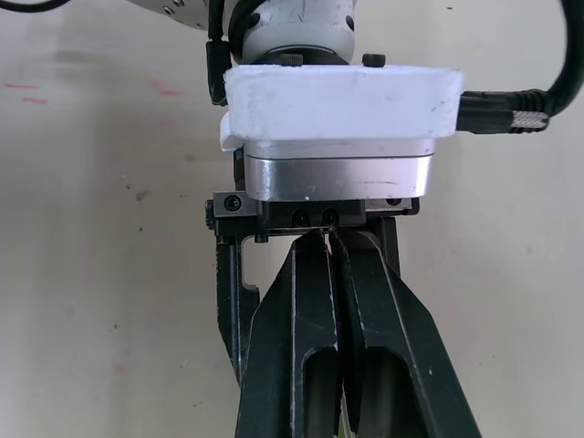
<question>Of point x=344, y=58 and point x=370, y=106, which one is farther from the camera? Tell me briefly.</question>
<answer>Of point x=370, y=106 and point x=344, y=58, the more distant from the viewpoint is point x=344, y=58.</answer>
<question>Of point x=342, y=217 and point x=411, y=69, which one is farther from the camera? Tell me briefly.</question>
<answer>Of point x=411, y=69 and point x=342, y=217, the more distant from the viewpoint is point x=342, y=217.</answer>
<question>Of point x=561, y=91 and point x=95, y=389, which one is farther from the camera? Tell me briefly.</question>
<answer>Of point x=95, y=389 and point x=561, y=91, the more distant from the viewpoint is point x=95, y=389.</answer>
<question>Where along the depth axis is point x=381, y=99, counting from the camera? Give it in inches. Tell me briefly.</question>
<answer>The range from the camera to point x=381, y=99 is 3 inches.</answer>
<question>Please compute the straight-line distance between point x=411, y=69 and point x=342, y=217. Give it in inches. Tell me briefly.</question>
<answer>distance from point x=411, y=69 to point x=342, y=217 is roughly 2 inches</answer>
